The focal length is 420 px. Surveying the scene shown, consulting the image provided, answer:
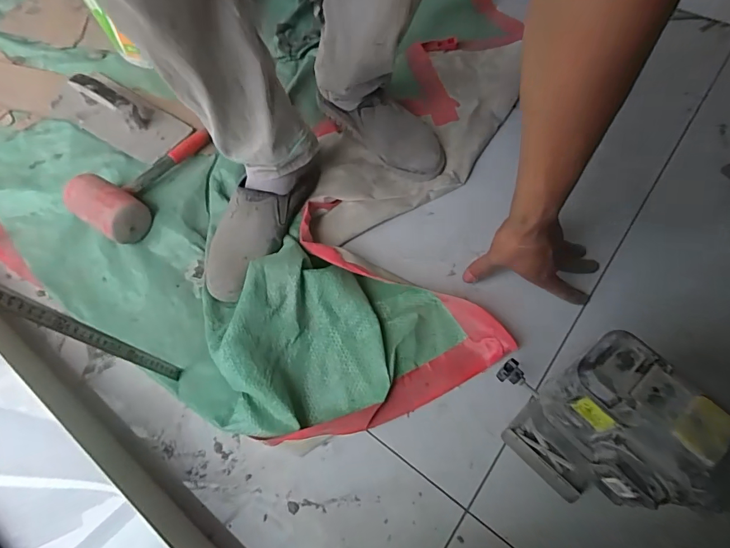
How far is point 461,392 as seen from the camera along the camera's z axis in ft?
1.748

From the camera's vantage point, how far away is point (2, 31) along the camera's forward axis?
0.940 m

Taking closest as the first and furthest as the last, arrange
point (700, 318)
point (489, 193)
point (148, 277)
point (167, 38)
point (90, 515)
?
point (167, 38) < point (90, 515) < point (148, 277) < point (489, 193) < point (700, 318)

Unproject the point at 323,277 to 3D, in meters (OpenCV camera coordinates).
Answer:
(-0.054, 0.004, 0.548)

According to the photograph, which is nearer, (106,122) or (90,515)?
(90,515)

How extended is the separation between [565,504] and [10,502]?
59.7cm

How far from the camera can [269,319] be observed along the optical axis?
1.701ft

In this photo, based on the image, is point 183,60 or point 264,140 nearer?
point 183,60

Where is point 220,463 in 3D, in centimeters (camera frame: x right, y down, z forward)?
(-17.6, 23.0, 51.0)

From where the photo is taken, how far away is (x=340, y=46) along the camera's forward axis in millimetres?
536

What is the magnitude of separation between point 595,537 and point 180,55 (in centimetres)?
65.3

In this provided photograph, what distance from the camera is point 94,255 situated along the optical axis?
0.645 m

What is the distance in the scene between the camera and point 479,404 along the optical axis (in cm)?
52.4

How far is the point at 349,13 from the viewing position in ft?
1.557

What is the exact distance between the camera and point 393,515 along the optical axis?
0.477 metres

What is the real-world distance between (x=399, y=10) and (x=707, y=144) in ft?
2.060

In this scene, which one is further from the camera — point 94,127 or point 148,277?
point 94,127

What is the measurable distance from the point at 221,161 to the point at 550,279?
20.99 inches

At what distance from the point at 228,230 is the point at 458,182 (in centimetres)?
36.3

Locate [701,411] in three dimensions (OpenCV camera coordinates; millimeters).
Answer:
(227, 93, 283)

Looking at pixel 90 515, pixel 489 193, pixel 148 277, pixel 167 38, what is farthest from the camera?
pixel 489 193

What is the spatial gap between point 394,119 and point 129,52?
1.828 feet

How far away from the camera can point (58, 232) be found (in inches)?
26.25
